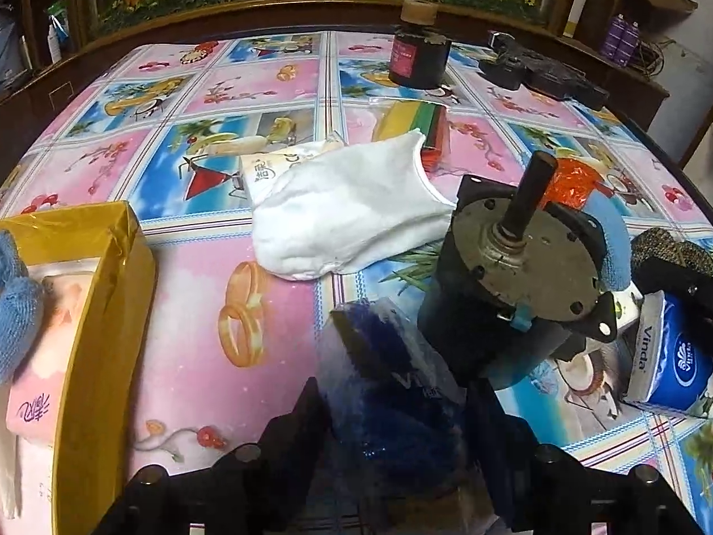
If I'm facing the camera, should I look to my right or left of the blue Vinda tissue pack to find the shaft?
right
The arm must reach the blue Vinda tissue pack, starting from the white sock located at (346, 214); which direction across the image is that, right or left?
right
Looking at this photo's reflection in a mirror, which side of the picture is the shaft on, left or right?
left
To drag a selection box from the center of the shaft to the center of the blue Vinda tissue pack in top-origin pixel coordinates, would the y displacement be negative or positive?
positive
